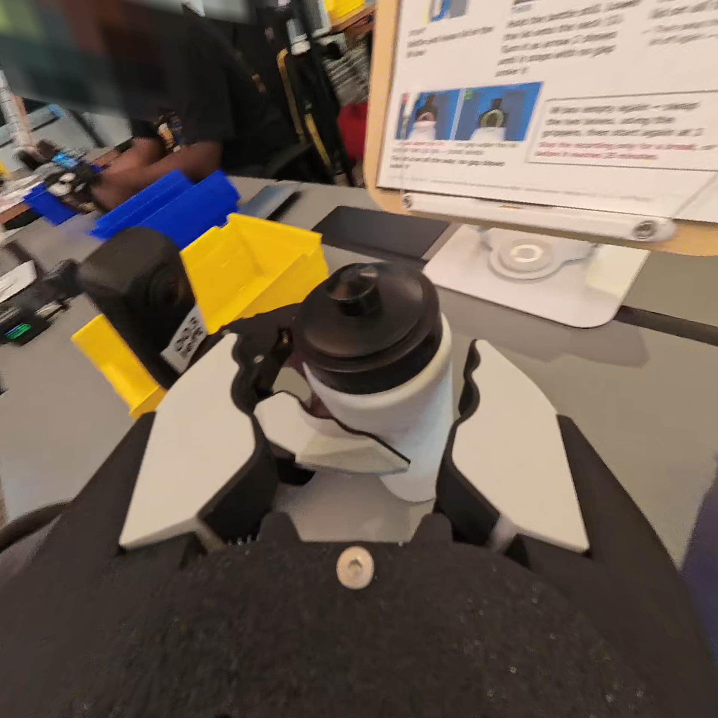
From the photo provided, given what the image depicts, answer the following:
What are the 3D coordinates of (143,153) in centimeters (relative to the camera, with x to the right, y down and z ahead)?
(-77.8, -74.2, 108.5)

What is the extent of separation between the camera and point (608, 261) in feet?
1.16

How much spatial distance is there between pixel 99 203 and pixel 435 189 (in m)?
1.02

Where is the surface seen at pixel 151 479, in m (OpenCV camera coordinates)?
(-0.046, 0.026, 0.066)

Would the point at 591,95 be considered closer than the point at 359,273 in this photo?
No

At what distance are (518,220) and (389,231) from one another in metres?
0.30

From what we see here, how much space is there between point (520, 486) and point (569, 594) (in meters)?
0.02

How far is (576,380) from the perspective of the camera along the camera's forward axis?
290mm

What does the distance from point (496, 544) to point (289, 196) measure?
2.609ft

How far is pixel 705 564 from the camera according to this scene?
0.651 ft

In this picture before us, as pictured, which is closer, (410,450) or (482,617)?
(482,617)

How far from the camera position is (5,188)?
55.18 inches

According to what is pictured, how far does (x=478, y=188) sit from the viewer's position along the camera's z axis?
271mm

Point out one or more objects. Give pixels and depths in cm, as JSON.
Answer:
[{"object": "bottle", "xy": [411, 419], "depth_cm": 14.0}, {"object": "lid", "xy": [369, 322], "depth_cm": 11.7}, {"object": "yellow bin", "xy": [248, 264], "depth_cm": 52.7}, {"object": "grey table", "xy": [582, 388], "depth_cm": 28.4}]

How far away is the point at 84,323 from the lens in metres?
0.64

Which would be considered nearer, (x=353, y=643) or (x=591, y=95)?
(x=353, y=643)

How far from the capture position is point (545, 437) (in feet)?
0.26

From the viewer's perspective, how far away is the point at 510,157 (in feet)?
0.82
